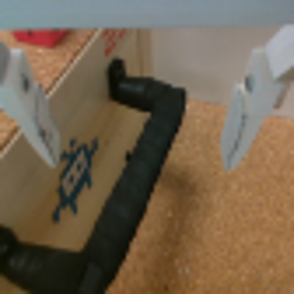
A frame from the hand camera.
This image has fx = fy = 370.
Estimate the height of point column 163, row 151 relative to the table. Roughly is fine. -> It's 0.15 metres up.
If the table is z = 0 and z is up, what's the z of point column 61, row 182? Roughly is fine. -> Its height is 0.14 metres.
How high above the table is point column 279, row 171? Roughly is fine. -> It's 0.00 metres up.
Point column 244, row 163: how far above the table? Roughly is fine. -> It's 0.00 metres up.
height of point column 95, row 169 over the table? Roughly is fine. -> Its height is 0.10 metres.
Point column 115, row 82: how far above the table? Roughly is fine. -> It's 0.17 metres up.
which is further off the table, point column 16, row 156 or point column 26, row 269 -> It's point column 16, row 156.
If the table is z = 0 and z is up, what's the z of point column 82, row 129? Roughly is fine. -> Its height is 0.16 metres.
